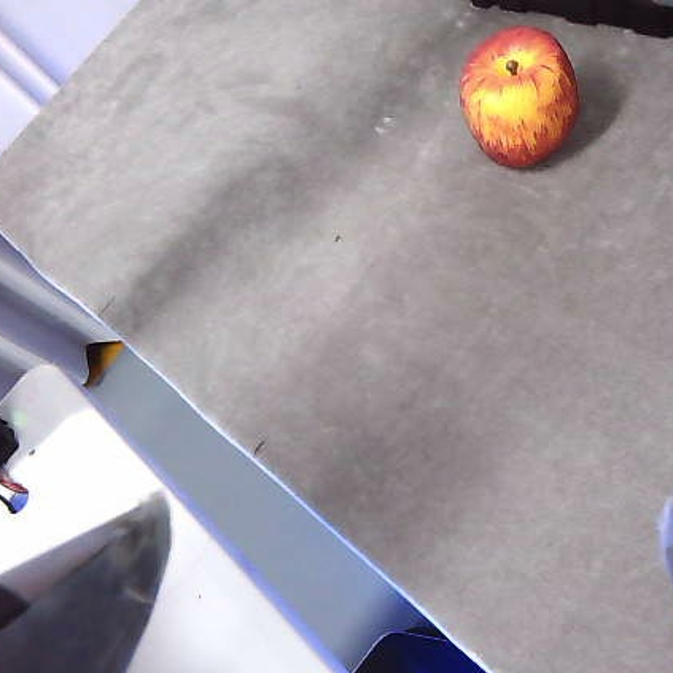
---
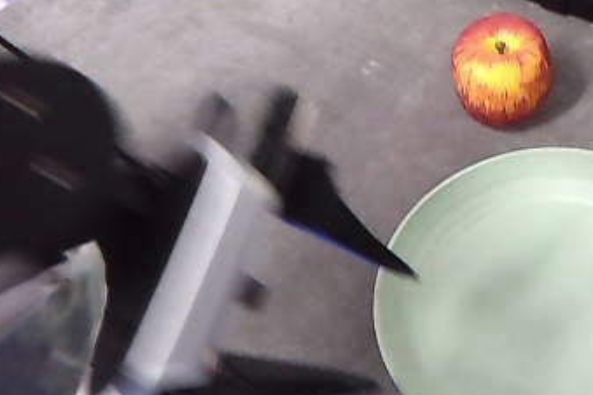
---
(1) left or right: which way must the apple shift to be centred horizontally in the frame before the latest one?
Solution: left
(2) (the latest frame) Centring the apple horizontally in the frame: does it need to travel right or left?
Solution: left
